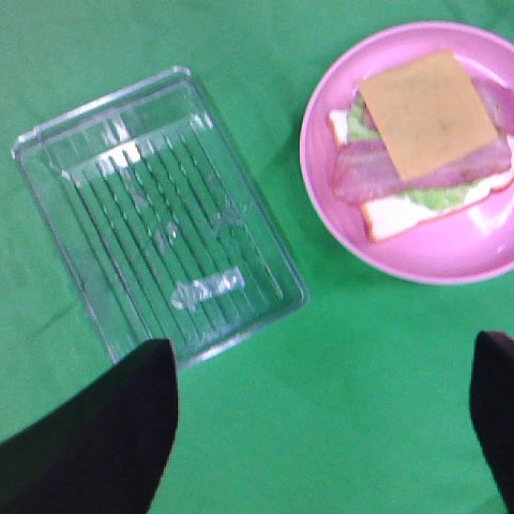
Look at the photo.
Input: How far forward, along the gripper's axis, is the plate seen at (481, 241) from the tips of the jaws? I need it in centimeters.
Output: 27.7 cm
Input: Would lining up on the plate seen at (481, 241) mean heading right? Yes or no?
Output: yes
